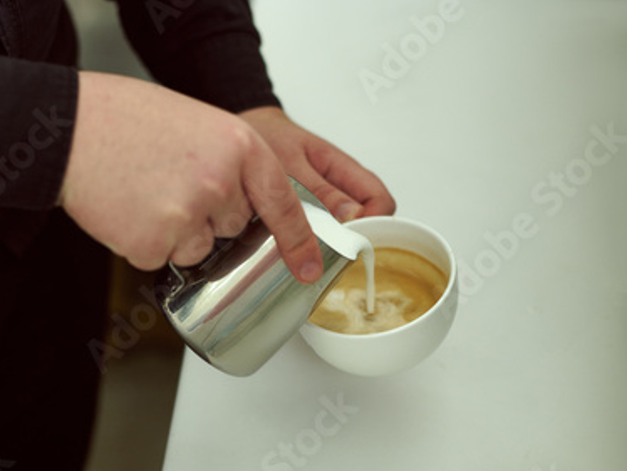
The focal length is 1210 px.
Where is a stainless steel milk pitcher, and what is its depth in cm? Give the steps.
Position in the image: (250, 292)
Opposite edges: (181, 336), (349, 230)
Apparent size = sqrt((349 - 181)^2 + (336 - 230)^2) = 199 px
True size ≈ 11.7 cm
Depth = focal length * true size / apparent size = 1210 * 11.7 / 199 = 71.1 cm
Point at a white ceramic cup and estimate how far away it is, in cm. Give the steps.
Position in the image: (408, 334)
Opposite edges: (361, 374), (431, 230)
Apparent size = sqrt((431 - 361)^2 + (374 - 230)^2) = 160 px
True size ≈ 9.8 cm
Depth = focal length * true size / apparent size = 1210 * 9.8 / 160 = 74.1 cm
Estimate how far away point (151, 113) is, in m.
0.694
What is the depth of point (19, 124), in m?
0.698
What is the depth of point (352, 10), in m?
1.051
